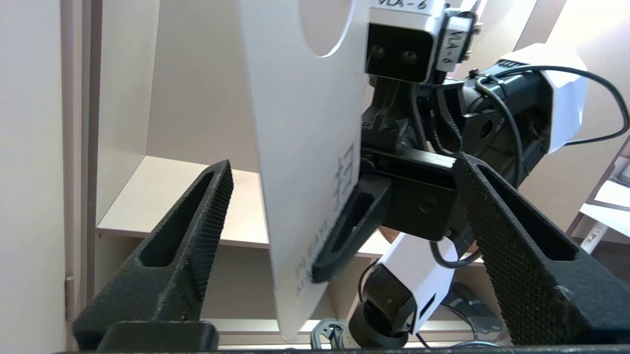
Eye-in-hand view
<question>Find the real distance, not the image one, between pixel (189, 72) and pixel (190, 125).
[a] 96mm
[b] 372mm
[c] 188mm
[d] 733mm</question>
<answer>[c]</answer>
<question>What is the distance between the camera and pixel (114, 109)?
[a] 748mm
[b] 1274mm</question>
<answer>[a]</answer>
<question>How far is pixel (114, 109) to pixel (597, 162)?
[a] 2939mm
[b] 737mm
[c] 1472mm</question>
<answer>[c]</answer>
